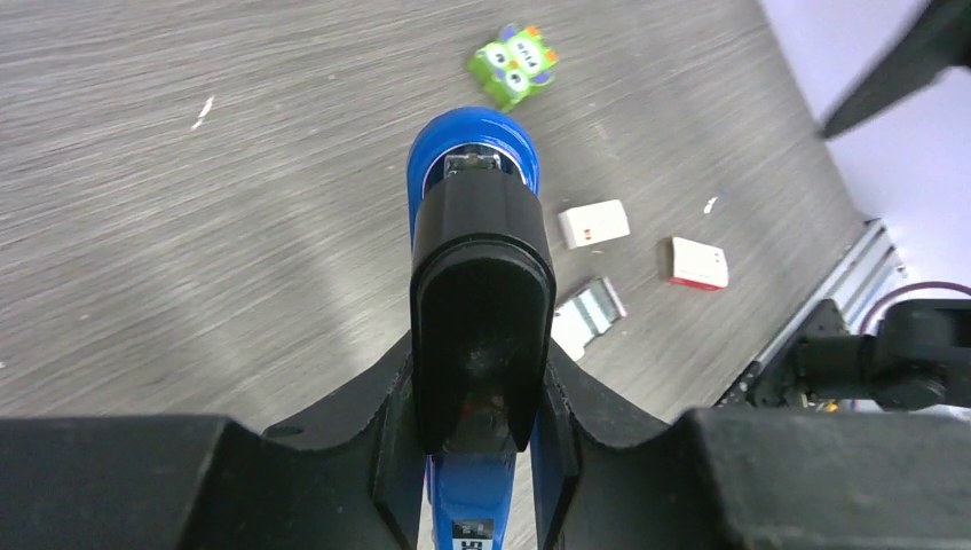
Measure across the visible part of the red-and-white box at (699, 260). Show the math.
Real size ~ 4.2 cm
Edge pixels: (694, 287), (703, 244)
Size in pixels = sqrt((703 - 694)**2 + (287 - 244)**2) = 44 px
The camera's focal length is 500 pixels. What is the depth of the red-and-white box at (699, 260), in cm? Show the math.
Distance from the camera = focal length * real size / size in pixels = 500 * 4.2 / 44 = 47.7 cm
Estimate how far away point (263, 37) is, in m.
0.309
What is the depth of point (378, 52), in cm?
34.7
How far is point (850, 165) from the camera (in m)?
0.661
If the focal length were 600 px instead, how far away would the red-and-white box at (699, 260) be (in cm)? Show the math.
Distance from the camera = focal length * real size / size in pixels = 600 * 4.2 / 44 = 57.3 cm
